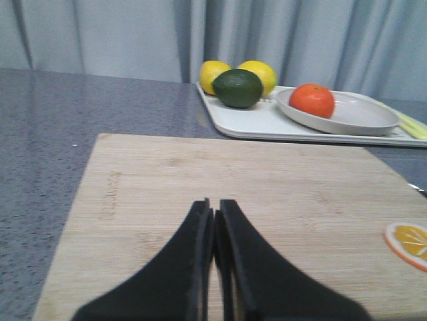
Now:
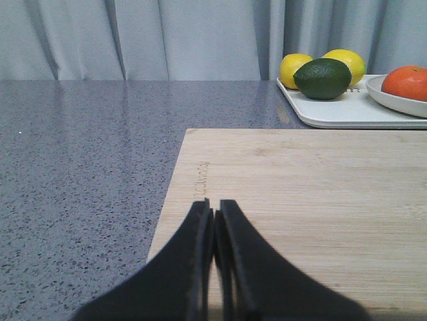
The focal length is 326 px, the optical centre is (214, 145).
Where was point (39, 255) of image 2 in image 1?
out of view
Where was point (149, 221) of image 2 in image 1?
[52, 237]
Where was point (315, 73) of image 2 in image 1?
[231, 83]
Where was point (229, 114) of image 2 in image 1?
[147, 117]
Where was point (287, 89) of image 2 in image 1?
[206, 94]
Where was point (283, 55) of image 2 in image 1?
[203, 60]
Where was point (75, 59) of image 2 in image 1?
out of view
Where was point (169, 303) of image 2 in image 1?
on the gripper
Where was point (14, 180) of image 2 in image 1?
out of view
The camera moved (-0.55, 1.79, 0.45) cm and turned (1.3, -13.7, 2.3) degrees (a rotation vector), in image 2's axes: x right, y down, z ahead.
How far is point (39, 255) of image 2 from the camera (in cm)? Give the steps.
Same point in image 1: out of view, so can't triangulate
Depth by eye ≈ 21.7 cm
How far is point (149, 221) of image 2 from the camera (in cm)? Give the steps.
Same point in image 1: (52, 237)
Lens distortion: small
Corrected for the turn = (52, 237) rotated by (-1.3, 13.7, -2.3) degrees = (143, 242)
Disparity in y = 242 - 221 = 21 px
Pixels from centre = 242 - 145 = 97 px
Depth = (focal length · move down - pixels from centre · move ahead) / disparity = (326 · 1.79 - 97 · 0.45) / 21 = (583.54 - 43.65) / 21 = 539.89 / 21 = 25.7 cm
